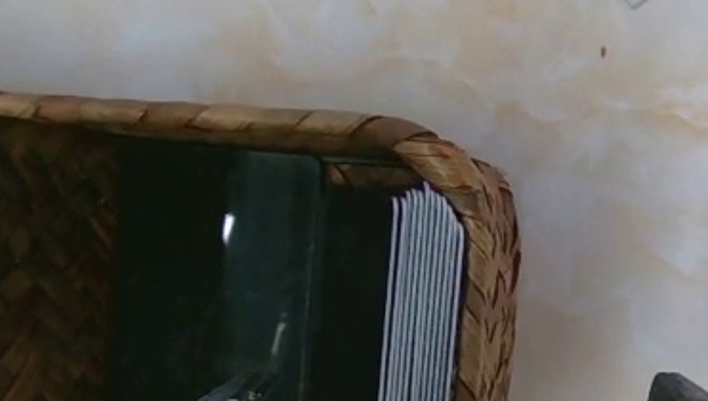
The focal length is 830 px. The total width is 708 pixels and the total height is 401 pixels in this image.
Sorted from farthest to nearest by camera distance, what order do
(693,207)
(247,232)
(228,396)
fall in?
(247,232), (693,207), (228,396)

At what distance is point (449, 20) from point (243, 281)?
87 millimetres

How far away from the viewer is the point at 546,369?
0.687 feet

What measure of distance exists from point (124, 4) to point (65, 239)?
0.227 feet

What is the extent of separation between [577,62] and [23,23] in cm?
15.3

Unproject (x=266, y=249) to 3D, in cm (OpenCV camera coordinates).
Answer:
(-2.2, 1.3, 22.2)

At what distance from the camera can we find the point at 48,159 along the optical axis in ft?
0.674

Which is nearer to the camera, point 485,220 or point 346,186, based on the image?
point 485,220

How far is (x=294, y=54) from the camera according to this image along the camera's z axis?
229 millimetres

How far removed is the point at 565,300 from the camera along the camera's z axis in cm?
20.9

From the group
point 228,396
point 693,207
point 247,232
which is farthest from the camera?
point 247,232

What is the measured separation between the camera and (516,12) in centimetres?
21.5

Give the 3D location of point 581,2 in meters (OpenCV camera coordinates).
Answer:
(0.059, -0.051, 0.211)

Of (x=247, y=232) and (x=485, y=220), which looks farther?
(x=247, y=232)

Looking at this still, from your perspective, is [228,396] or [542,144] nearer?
[228,396]

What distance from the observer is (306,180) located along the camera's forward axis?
220 millimetres

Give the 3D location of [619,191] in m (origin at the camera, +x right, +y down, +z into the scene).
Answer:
(0.068, -0.002, 0.207)

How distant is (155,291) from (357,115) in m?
0.108

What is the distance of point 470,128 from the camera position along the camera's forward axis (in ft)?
0.712

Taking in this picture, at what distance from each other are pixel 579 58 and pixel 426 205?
0.311 feet

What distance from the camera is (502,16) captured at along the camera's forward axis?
216mm

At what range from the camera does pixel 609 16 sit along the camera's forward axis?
0.209 m

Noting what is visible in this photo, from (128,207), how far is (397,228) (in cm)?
11.6
